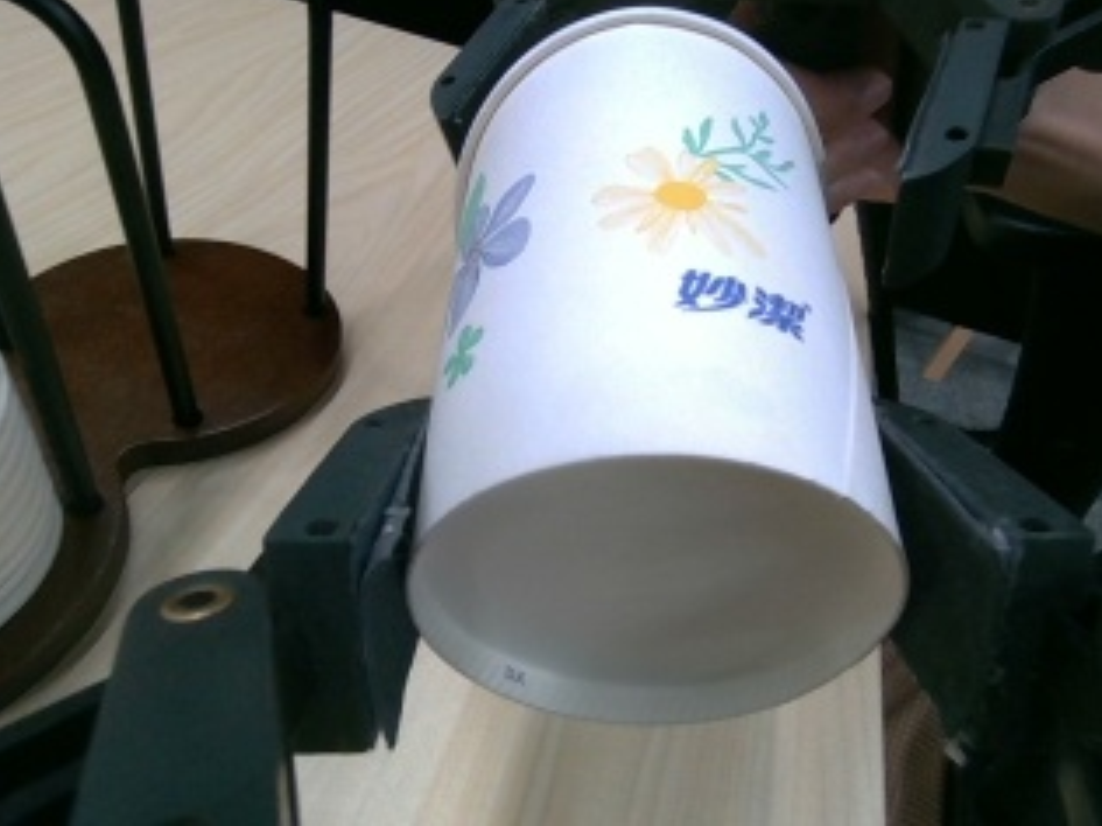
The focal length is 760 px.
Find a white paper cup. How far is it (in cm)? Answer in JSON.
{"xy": [659, 561], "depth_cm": 7.0}
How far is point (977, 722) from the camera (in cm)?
6.8
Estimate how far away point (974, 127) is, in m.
0.108
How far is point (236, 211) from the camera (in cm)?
32.8
